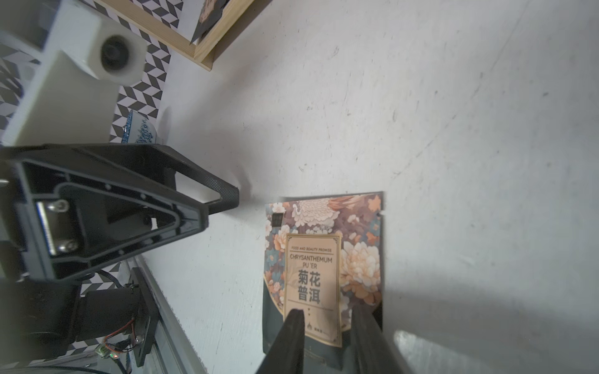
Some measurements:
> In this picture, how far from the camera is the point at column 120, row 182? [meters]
Estimated at 0.116 m.
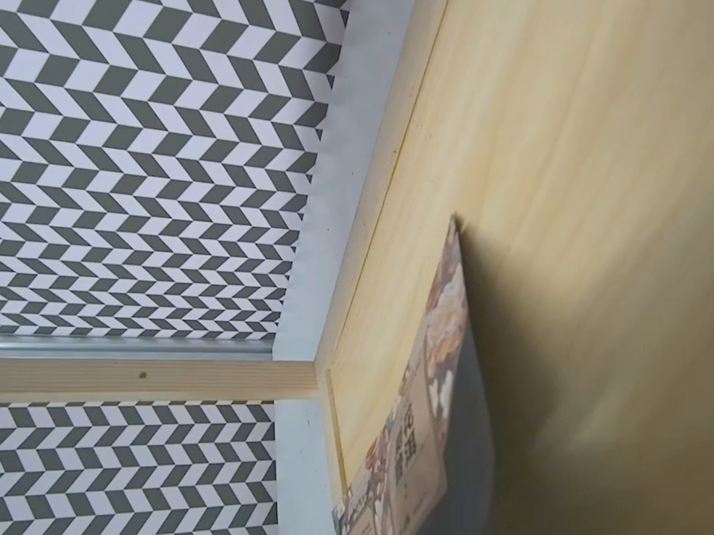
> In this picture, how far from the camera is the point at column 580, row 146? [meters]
Estimated at 0.088 m.
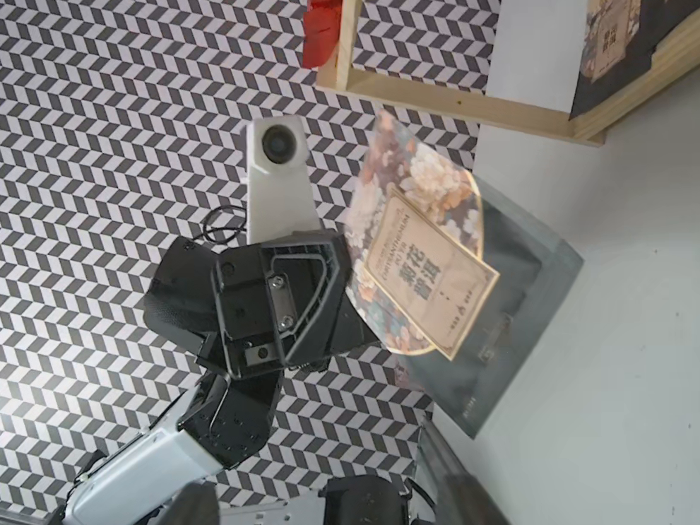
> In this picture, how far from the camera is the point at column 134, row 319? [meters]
Estimated at 0.743 m.
